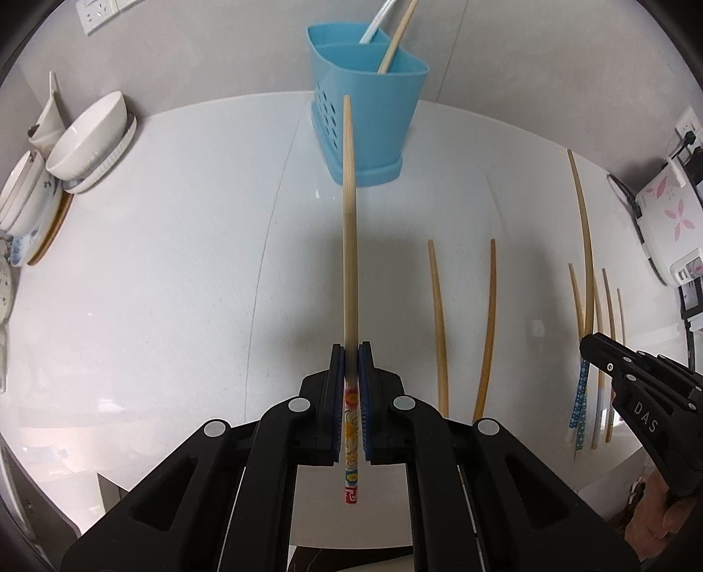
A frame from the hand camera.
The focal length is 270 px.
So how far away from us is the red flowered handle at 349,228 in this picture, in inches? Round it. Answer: Seen from the camera, the red flowered handle at 349,228 lies at a depth of 5 inches.
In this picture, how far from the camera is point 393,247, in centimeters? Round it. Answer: In camera coordinates, point 393,247 has a depth of 25 centimeters.
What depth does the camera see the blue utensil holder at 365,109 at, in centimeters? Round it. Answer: From where the picture was taken, the blue utensil holder at 365,109 is about 18 centimeters away.
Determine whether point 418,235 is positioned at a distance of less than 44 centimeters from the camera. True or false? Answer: True
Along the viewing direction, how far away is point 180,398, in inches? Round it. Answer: In this image, the depth of point 180,398 is roughly 8 inches.
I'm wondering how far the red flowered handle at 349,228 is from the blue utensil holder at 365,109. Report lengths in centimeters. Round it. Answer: Going straight from the blue utensil holder at 365,109 to the red flowered handle at 349,228 covers 12 centimeters.
